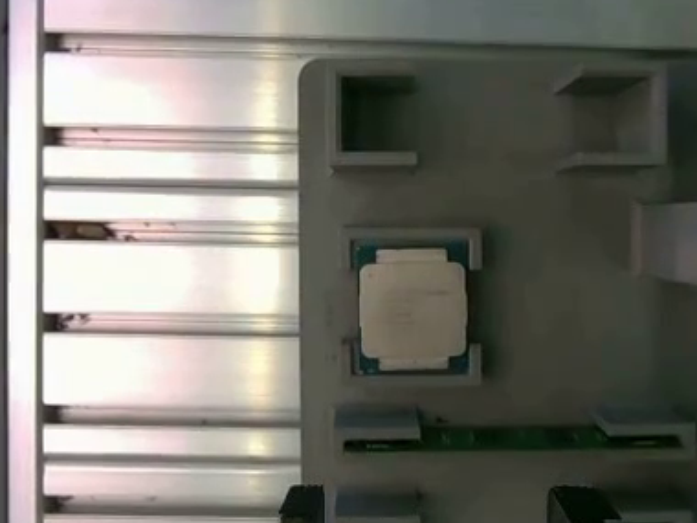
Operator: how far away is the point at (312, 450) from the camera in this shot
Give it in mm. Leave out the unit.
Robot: 312
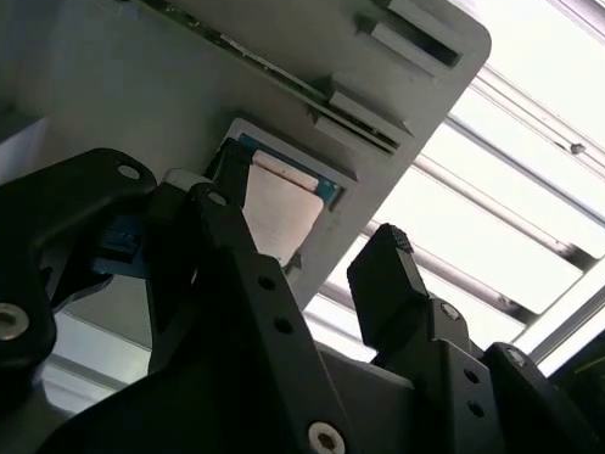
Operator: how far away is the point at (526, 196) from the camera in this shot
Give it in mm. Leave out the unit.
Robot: 226
